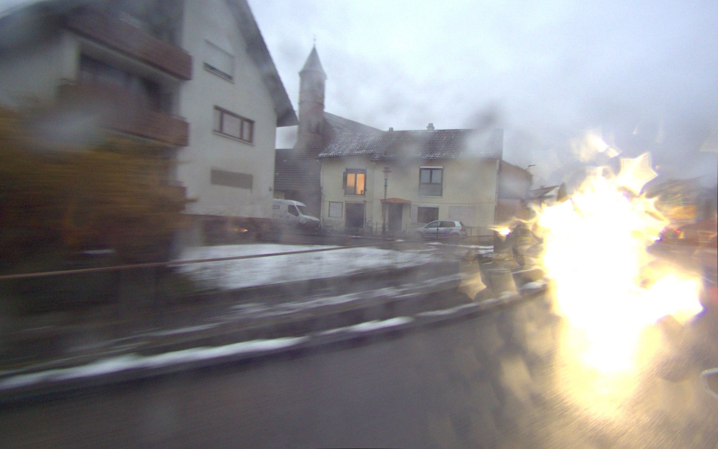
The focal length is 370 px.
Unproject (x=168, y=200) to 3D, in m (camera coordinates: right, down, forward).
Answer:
(-3.04, -0.40, 5.77)

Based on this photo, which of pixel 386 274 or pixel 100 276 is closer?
pixel 100 276

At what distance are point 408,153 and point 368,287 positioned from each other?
22.8 m

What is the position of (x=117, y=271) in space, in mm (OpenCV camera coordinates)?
(-3576, 629, 5399)

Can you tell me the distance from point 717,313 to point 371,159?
84.1ft

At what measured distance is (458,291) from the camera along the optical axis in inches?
290

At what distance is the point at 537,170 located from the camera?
33119mm

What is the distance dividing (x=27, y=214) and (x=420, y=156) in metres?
25.6

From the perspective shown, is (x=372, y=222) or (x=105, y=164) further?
(x=372, y=222)

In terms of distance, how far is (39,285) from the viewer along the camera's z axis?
493 cm

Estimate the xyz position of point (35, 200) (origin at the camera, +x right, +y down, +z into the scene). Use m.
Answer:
(-4.06, -0.32, 4.58)

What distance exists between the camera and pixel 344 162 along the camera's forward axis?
31.3m

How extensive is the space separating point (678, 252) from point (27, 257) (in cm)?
4912

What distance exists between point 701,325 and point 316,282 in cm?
646

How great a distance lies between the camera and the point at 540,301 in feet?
25.8

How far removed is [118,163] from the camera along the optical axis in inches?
201

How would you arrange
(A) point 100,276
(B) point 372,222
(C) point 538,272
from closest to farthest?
(A) point 100,276, (C) point 538,272, (B) point 372,222

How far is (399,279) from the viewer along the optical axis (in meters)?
7.48

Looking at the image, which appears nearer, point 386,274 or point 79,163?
point 79,163

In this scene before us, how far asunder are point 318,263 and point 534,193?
1208 inches

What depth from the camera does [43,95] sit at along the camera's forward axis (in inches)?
212

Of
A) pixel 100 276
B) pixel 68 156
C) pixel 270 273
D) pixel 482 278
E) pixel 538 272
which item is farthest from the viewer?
pixel 538 272

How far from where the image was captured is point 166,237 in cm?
578
